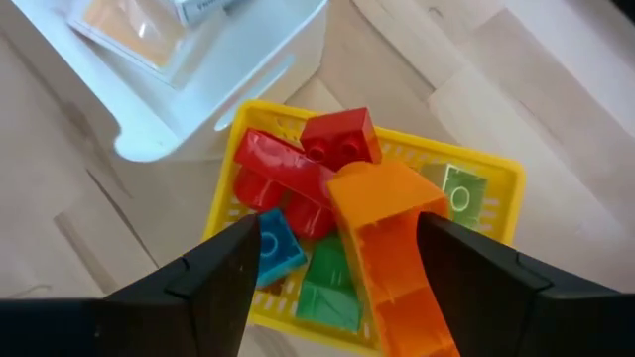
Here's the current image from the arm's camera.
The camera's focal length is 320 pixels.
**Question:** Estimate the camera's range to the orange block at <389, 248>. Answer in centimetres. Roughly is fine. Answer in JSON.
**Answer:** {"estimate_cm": 10}

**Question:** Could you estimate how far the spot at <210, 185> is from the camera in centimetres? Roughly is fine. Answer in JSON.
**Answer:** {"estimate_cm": 23}

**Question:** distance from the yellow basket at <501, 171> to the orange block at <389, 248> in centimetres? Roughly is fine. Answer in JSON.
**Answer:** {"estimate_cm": 10}

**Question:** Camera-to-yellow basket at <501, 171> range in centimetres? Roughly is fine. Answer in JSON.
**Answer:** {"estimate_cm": 16}

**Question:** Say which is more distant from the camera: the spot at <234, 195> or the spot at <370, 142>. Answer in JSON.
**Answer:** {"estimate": "spot at <234, 195>"}

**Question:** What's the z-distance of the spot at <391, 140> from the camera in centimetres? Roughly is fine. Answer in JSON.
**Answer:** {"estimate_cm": 17}

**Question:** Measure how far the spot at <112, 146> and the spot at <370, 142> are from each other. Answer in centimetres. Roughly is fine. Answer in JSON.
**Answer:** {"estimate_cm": 20}

